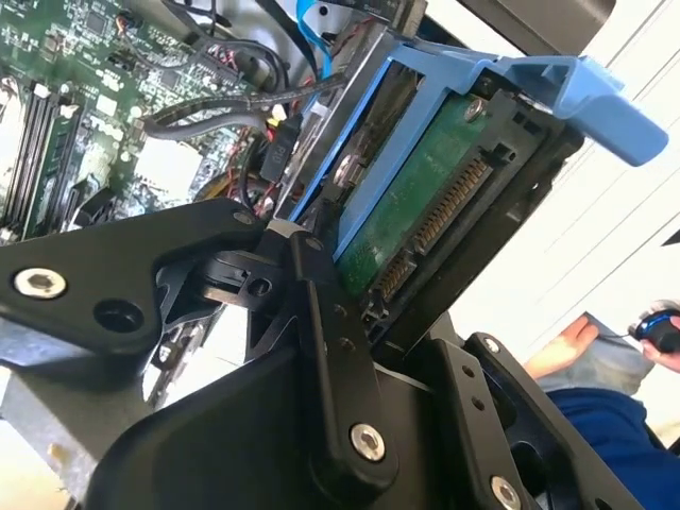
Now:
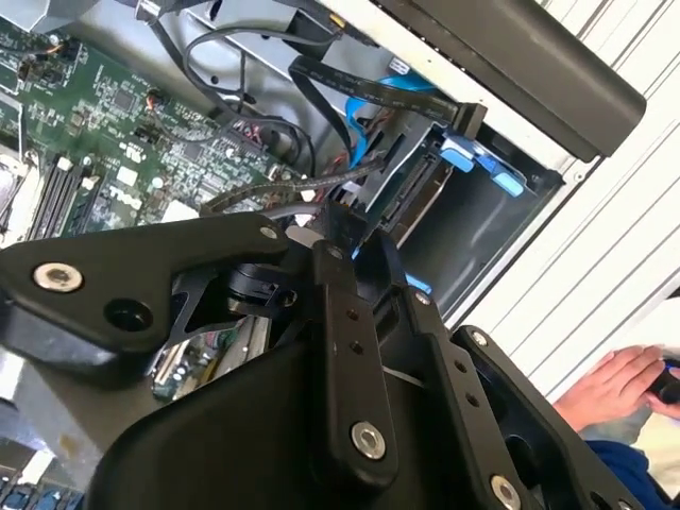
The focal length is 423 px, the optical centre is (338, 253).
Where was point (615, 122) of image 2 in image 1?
[579, 22]
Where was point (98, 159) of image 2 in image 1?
[76, 88]
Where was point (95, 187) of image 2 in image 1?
[74, 116]
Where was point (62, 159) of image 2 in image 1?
[38, 86]
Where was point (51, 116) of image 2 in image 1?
[25, 40]
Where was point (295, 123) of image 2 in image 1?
[272, 49]
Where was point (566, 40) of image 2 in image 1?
out of view
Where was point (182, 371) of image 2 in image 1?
hidden
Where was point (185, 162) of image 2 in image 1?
[163, 90]
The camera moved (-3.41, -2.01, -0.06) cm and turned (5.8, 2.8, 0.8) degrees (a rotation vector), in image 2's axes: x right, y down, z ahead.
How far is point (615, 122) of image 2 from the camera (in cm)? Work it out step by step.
Same point in image 1: (579, 22)
Lens distortion: small
Corrected for the turn = (579, 22) rotated by (-5.8, -2.8, -0.8) degrees = (539, 77)
Shift in x = 539 - 615 = -76 px
Pixels from centre = 539 - 338 = 201 px
Depth = (focal length × move right - pixels from centre × move ahead) / shift = (423 × (-3.41) - 201 × (-0.06)) / (-76) = (-1442.43 - (-12.06)) / (-76) = -1430.37 / (-76) = 18.8 cm
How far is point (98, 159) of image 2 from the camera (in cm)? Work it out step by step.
Same point in image 1: (76, 88)
Lens distortion: small
Corrected for the turn = (76, 88) rotated by (-5.8, -2.8, -0.8) degrees = (54, 135)
Shift in x = 54 - 98 = -44 px
Pixels from centre = 54 - 338 = -284 px
Depth = (focal length × move right - pixels from centre × move ahead) / shift = (423 × (-3.41) - (-284) × (-0.06)) / (-44) = (-1442.43 - 17.04) / (-44) = -1459.47 / (-44) = 33.2 cm
